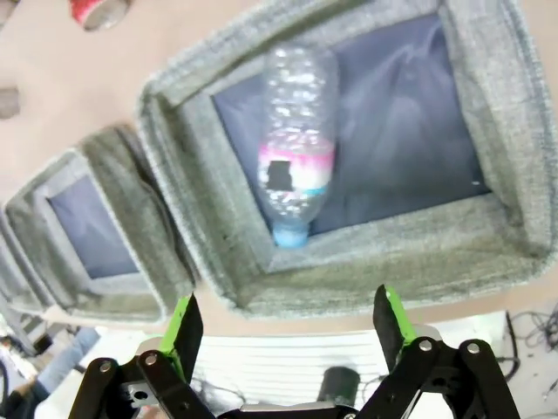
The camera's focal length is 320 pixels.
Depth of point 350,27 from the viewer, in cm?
20.9 centimeters
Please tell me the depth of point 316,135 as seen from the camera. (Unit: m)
0.226 meters
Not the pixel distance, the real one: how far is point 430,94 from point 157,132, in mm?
225 millimeters
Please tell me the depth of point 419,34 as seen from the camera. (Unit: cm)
19.9 centimeters
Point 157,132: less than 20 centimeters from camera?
nope
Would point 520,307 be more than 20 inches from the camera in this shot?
nope
